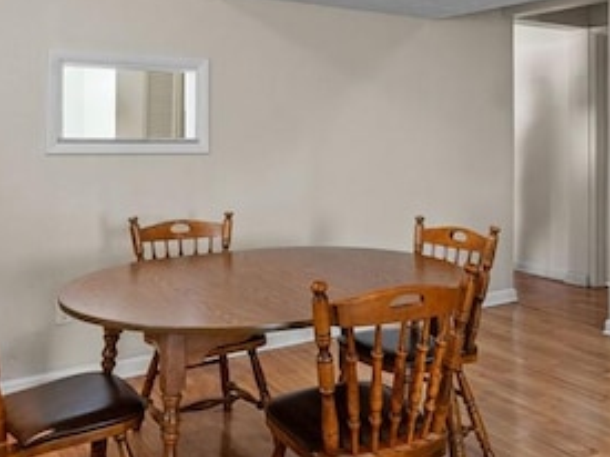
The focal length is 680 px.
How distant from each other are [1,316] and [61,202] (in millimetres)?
578

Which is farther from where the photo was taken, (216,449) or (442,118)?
(442,118)

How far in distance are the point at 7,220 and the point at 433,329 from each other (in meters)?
2.25

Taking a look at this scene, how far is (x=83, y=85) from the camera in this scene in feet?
11.0

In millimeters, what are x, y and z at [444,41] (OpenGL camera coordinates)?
(958, 1291, -4528)

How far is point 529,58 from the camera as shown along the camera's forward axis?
5859 millimetres

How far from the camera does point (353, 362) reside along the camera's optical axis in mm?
1684

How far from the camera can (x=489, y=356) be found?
3844 millimetres

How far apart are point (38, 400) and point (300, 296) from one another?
811mm

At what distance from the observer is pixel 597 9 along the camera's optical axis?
5302 millimetres

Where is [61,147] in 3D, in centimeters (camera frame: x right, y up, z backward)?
(-118, 40, -329)

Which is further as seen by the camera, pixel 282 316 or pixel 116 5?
pixel 116 5

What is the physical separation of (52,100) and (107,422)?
1853mm

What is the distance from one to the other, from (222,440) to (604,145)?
4.07 m

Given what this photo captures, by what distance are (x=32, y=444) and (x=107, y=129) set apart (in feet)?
6.34

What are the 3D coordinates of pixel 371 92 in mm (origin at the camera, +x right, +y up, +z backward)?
(426, 882, -4275)

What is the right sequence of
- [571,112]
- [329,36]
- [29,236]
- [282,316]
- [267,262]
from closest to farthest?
[282,316], [267,262], [29,236], [329,36], [571,112]

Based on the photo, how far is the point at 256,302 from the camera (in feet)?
7.01

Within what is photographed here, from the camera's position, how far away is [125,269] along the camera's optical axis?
103 inches

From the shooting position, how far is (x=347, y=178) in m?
4.23

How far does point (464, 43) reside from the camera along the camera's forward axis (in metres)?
4.61

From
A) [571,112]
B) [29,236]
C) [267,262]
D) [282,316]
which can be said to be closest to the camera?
[282,316]

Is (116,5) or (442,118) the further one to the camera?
(442,118)
